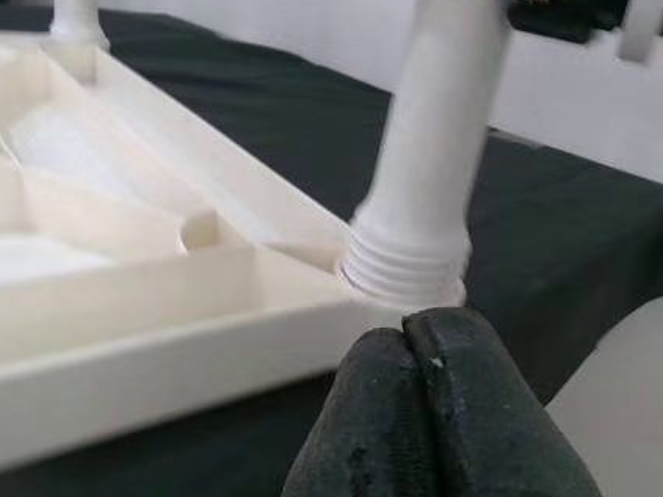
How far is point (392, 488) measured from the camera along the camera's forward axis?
6.0cm

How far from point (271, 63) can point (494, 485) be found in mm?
858

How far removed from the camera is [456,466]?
0.062 m

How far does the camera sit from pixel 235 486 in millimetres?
195

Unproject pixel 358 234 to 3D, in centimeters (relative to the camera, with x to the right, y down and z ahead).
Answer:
(1.2, -0.6, 27.2)

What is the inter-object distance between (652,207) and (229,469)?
49.4cm

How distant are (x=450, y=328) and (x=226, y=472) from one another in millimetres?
139

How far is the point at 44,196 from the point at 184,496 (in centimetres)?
18.8

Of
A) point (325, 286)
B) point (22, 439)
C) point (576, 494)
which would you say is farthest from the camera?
point (325, 286)

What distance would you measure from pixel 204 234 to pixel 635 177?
1.620 feet

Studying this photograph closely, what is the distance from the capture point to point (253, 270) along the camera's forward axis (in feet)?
0.874

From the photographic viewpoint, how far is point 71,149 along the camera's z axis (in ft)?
1.341

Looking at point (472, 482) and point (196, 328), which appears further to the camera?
point (196, 328)

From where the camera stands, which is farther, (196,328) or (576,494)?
(196,328)

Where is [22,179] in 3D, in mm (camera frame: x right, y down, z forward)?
(-148, -33, 315)

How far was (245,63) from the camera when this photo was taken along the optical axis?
83.7 cm

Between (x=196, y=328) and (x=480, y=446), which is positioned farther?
(x=196, y=328)

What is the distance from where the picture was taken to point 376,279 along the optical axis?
264 millimetres

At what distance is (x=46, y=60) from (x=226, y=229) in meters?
0.296

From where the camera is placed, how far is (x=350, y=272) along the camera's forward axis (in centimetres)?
27.1

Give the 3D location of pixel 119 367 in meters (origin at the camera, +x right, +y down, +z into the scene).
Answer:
(-0.064, 0.036, 0.196)

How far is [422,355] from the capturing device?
79 mm

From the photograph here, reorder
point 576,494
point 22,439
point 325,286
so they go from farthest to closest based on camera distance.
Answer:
point 325,286 > point 22,439 > point 576,494
